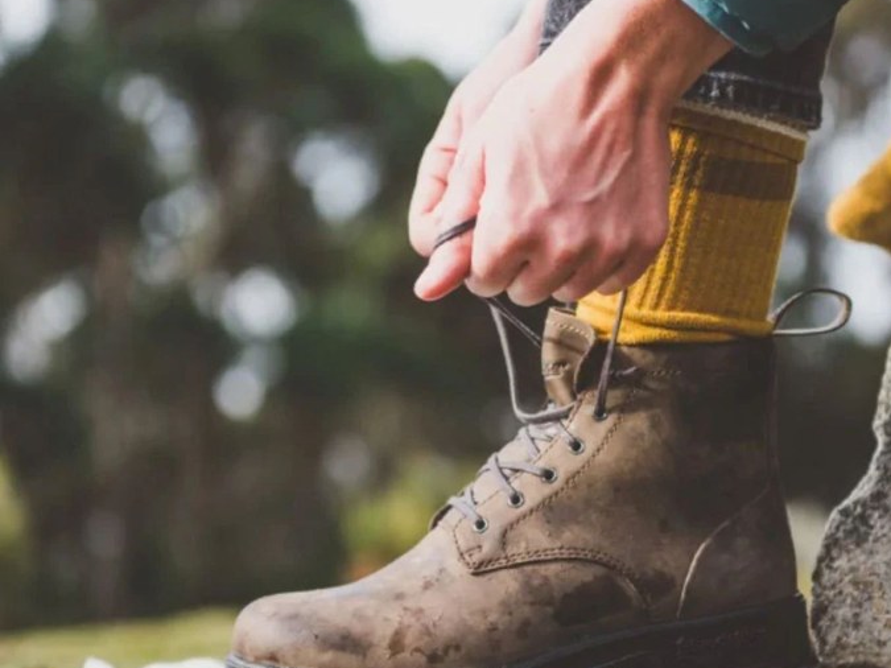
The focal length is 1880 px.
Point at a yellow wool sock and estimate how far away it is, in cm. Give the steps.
Location: (714, 235)
Edge pixels: (664, 341), (764, 124)
Apparent size = sqrt((764 - 664)**2 + (341 - 124)**2) = 239 px
Physical size ~ 12.7 cm
Depth = focal length * physical size / apparent size = 1880 * 12.7 / 239 = 99.9 cm
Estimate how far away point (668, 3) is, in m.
0.860
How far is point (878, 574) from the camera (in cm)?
105.8
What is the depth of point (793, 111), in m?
0.966
